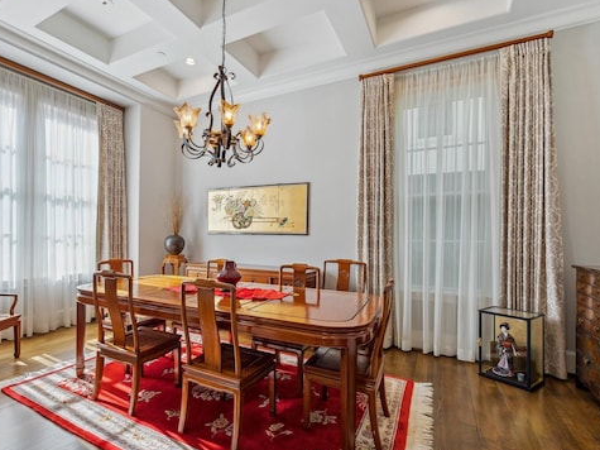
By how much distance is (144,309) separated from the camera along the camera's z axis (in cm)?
245

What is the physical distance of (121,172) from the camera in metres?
4.84

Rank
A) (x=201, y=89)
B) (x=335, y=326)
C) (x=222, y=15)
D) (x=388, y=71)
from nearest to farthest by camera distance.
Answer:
(x=335, y=326), (x=222, y=15), (x=388, y=71), (x=201, y=89)

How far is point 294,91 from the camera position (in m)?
4.59

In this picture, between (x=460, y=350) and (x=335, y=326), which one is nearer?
(x=335, y=326)

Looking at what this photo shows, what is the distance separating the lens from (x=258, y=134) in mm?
2720

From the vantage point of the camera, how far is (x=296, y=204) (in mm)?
4530

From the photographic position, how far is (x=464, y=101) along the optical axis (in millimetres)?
3755

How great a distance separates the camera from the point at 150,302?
2.41 metres

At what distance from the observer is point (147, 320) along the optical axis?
3153 millimetres

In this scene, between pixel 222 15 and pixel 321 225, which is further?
pixel 321 225

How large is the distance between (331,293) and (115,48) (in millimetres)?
3659

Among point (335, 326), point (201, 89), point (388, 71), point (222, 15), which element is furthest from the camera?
point (201, 89)

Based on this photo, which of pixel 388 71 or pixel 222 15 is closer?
pixel 222 15

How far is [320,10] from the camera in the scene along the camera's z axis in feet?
10.5

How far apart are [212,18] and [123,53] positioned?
1312mm

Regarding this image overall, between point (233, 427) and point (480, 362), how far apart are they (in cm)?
229

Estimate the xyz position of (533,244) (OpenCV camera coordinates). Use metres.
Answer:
(2.07, 0.18, 3.39)

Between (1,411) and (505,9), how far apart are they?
513 cm

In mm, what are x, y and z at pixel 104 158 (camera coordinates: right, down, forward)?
(-2724, -918, 4608)

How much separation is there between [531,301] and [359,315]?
2135 mm

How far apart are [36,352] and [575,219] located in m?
5.28

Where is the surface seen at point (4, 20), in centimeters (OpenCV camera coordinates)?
(-274, -189, 301)
